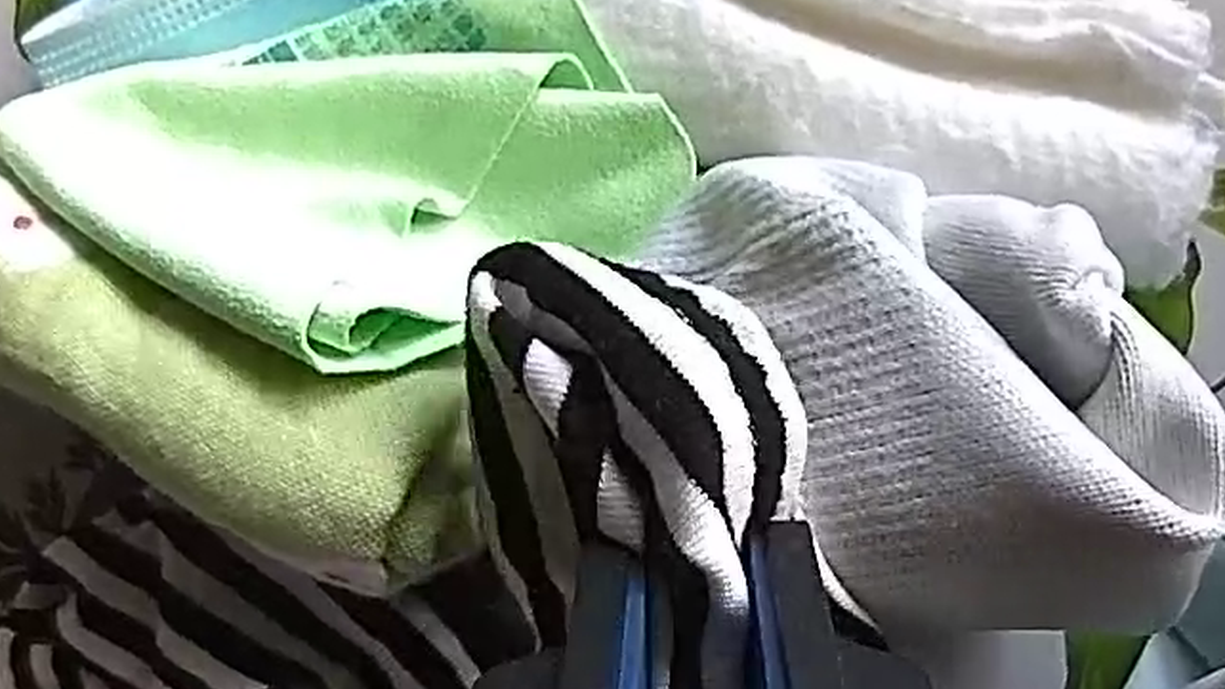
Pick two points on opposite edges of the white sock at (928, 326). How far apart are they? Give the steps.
Physical size ~ 6.8 cm
Edge pixels: (828, 160), (1113, 631)
Size in the image = sqrt((1113 - 828)**2 + (631 - 160)**2) = 551 px
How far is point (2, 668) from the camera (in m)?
0.17
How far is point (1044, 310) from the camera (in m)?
0.13
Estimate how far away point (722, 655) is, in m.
0.11
